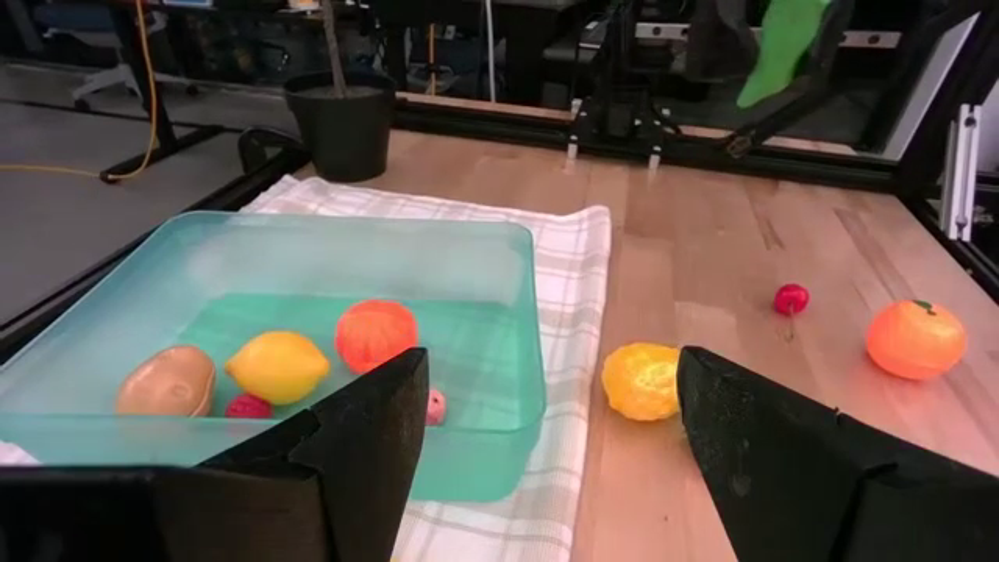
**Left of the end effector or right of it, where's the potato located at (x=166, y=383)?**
left

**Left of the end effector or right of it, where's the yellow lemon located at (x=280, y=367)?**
left

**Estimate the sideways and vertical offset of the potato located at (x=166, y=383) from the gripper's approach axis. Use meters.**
left: 0.187, then down: 0.081

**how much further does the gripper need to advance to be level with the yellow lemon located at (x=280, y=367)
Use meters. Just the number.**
0.152

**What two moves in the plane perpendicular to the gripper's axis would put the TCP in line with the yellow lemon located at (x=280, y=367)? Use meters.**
left: 0.136, then down: 0.084

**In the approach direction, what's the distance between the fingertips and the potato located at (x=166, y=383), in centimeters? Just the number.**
13.1

